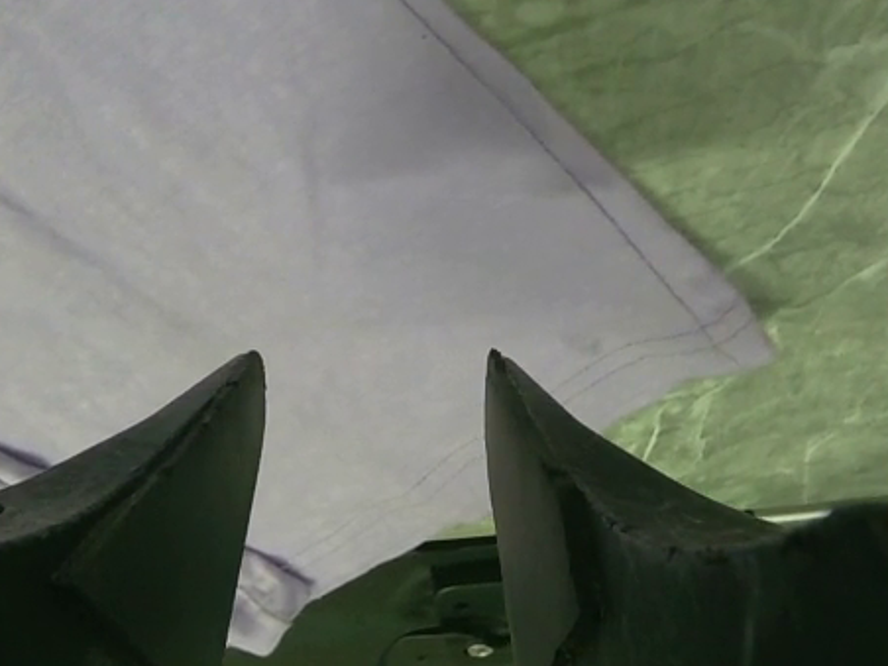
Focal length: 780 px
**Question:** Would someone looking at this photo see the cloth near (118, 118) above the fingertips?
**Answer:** Yes.

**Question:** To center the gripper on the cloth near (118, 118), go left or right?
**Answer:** With the gripper as reference, the cloth sits to the left.

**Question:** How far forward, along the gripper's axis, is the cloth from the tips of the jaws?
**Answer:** The forward distance from the fingertips along the tool axis to the cloth is 0.054 meters.

